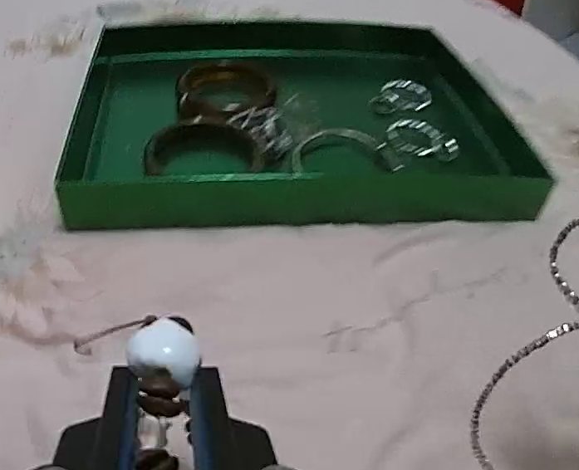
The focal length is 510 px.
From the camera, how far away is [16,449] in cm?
16.9

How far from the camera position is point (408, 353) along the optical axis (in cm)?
23.0

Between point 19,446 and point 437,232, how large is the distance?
241 millimetres

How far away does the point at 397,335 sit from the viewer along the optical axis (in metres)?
0.236

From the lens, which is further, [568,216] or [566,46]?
[566,46]

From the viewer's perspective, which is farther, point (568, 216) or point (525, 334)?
point (568, 216)

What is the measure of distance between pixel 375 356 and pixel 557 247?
0.501 feet

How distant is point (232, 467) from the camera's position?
0.274ft

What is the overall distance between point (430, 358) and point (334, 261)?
7.1 cm

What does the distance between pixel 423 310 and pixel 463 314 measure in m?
0.022

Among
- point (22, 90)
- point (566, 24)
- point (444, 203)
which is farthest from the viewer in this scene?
point (566, 24)

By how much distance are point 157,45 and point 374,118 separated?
0.195 metres

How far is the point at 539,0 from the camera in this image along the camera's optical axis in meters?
1.284

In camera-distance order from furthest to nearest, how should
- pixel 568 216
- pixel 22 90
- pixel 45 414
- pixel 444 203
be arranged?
pixel 22 90
pixel 568 216
pixel 444 203
pixel 45 414

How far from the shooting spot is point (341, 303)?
245 millimetres

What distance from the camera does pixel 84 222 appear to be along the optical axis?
257mm

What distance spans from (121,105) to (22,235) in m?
0.146

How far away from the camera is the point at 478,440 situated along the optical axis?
0.204m

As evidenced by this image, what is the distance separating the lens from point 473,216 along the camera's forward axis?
0.299 meters

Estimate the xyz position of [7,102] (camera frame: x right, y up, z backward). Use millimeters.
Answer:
(-216, 107, -346)

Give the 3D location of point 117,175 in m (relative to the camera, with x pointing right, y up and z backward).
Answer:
(-0.104, 0.037, -0.297)

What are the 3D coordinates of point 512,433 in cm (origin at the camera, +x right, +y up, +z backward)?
(10.7, -8.8, -20.8)

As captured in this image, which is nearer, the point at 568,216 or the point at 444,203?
the point at 444,203
